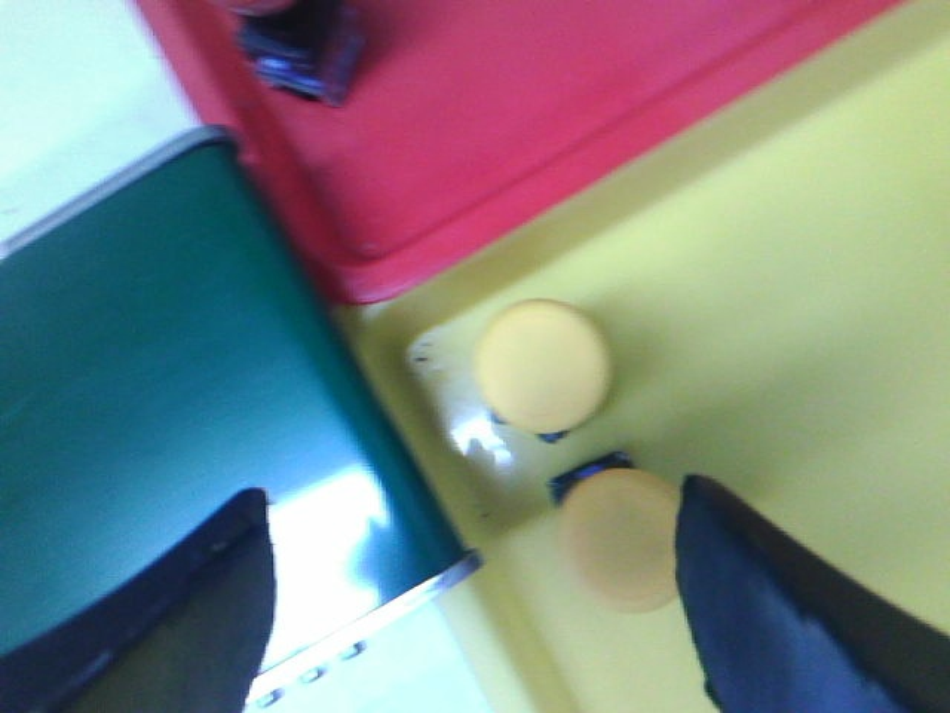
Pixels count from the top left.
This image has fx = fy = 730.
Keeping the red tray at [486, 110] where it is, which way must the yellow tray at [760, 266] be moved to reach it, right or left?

Left.

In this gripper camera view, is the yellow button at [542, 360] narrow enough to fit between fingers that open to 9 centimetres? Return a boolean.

True

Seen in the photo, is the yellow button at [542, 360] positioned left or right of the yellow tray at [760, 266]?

Left.

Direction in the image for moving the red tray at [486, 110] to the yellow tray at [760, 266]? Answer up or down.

Down.

